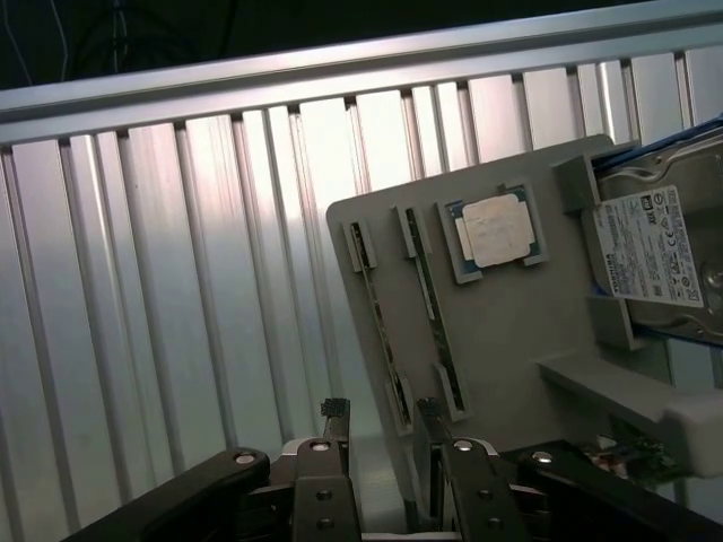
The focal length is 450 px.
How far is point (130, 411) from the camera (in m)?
0.312
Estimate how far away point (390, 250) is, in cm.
30.4
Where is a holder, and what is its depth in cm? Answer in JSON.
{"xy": [508, 340], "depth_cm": 30.8}
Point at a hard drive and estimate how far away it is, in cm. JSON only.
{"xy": [661, 250], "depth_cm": 23.2}
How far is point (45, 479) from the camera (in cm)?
31.1
